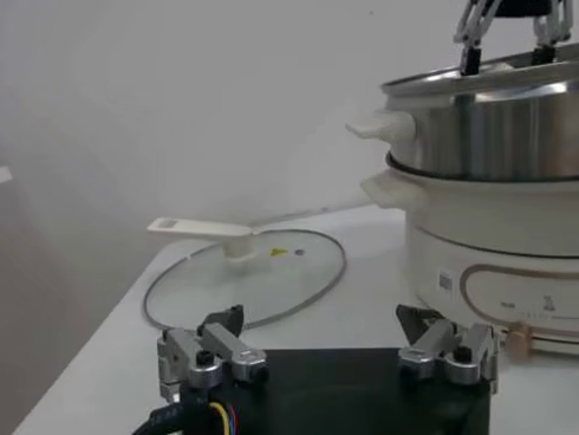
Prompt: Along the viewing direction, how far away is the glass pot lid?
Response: The glass pot lid sits about 533 millimetres away.

